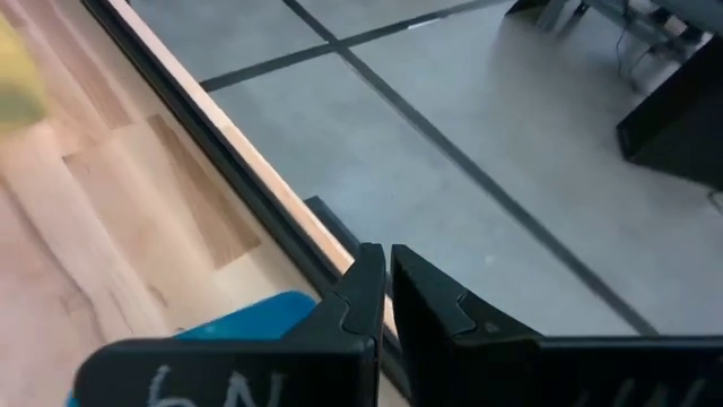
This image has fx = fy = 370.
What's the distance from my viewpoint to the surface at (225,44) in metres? 1.70
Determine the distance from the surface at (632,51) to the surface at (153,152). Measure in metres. 2.94
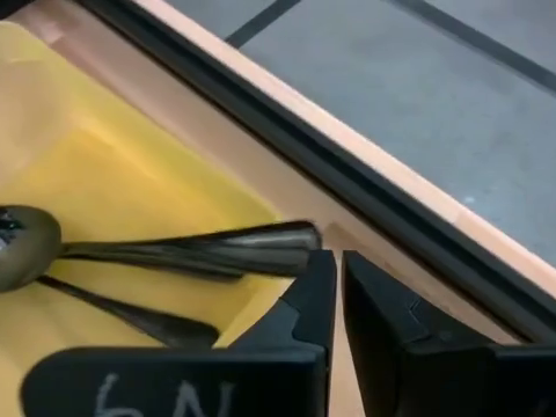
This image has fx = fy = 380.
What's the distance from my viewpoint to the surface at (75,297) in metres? 0.19
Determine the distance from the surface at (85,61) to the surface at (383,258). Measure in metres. 0.23
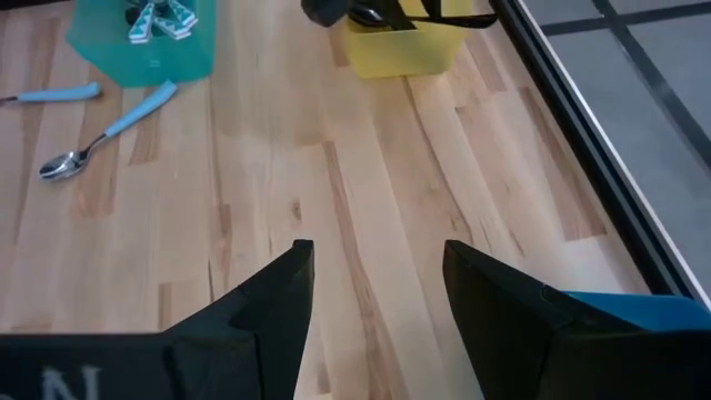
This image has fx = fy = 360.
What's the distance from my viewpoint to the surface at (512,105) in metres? 0.38
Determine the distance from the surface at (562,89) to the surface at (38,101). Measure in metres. 0.57
